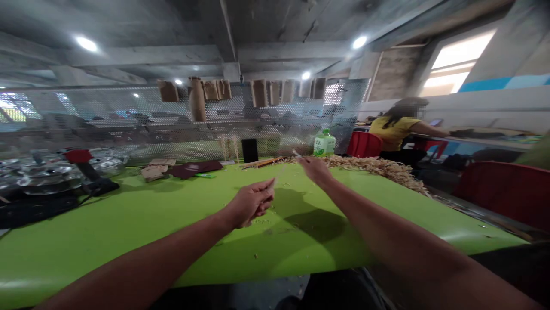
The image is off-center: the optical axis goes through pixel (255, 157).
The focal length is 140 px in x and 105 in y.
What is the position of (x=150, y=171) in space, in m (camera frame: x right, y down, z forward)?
(-0.497, 0.087, 0.648)

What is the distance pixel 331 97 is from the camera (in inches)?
27.42

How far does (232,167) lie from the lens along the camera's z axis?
27.75 inches

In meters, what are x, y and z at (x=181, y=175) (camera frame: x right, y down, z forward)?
(-0.338, 0.112, 0.622)

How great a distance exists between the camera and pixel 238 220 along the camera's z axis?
0.251m

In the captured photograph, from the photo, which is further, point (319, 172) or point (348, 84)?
point (348, 84)

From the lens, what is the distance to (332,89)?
2.212 ft

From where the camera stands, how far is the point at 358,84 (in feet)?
2.183

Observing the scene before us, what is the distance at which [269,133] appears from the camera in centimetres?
154.8

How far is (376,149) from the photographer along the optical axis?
1.411 m

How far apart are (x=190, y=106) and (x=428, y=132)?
2.066m

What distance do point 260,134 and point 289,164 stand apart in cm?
94.4

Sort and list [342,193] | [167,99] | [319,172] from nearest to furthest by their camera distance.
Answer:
[342,193]
[319,172]
[167,99]

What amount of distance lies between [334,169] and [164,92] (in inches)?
34.14

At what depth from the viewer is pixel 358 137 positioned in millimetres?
1570

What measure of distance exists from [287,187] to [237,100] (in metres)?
5.891

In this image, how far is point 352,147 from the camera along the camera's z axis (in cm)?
176.6

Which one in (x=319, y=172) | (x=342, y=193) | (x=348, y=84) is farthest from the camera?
(x=348, y=84)

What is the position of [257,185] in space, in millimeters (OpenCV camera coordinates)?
(6, 84, 307)

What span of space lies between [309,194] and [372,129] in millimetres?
1695

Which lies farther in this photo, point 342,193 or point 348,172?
point 348,172

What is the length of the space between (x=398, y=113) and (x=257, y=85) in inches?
63.14
